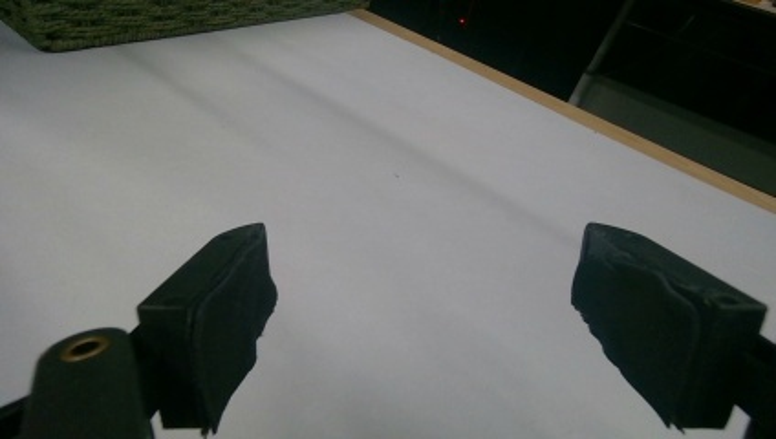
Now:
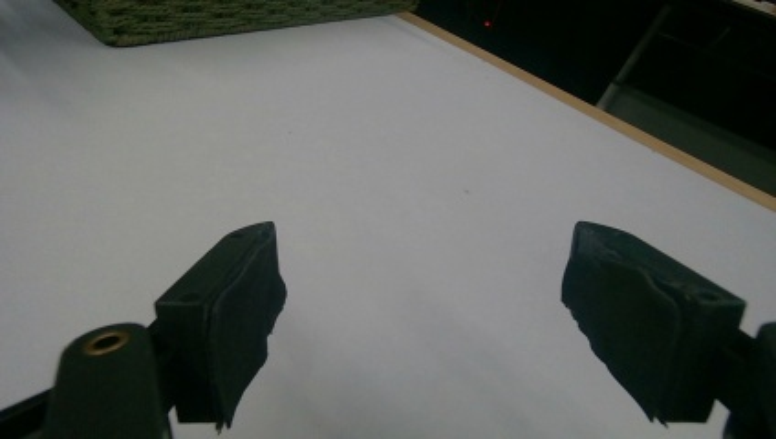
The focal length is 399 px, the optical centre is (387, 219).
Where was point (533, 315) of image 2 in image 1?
[450, 288]
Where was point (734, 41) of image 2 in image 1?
[699, 27]
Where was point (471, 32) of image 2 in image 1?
[446, 29]
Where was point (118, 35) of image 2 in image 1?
[51, 40]
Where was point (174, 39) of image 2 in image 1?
[113, 43]
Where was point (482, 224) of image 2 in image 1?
[409, 206]
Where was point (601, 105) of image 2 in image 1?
[574, 98]
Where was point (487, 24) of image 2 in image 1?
[462, 21]
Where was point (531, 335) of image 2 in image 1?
[445, 307]
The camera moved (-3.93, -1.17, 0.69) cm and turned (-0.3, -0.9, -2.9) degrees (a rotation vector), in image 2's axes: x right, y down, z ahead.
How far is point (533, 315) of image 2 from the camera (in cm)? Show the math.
In image 1: (450, 288)
Lens distortion: small
With the camera's turn undone = (450, 288) rotated by (0.3, 0.9, 2.9) degrees = (453, 289)
Disparity in x = 453 - 533 = -80 px
Pixels from centre = 453 - 387 = 66 px
Depth = (focal length × move right - pixels from centre × move ahead) / disparity = (399 × (-3.93) - 66 × 0.69) / (-80) = (-1568.07 - 45.54) / (-80) = -1613.61 / (-80) = 20.2 cm
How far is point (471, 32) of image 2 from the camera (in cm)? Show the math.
In image 1: (446, 29)
Lens distortion: small
With the camera's turn undone = (446, 29) rotated by (0.3, 0.9, 2.9) degrees = (462, 29)
Disparity in x = 462 - 471 = -9 px, too small to triangulate
Estimated depth ≈ 178.3 cm
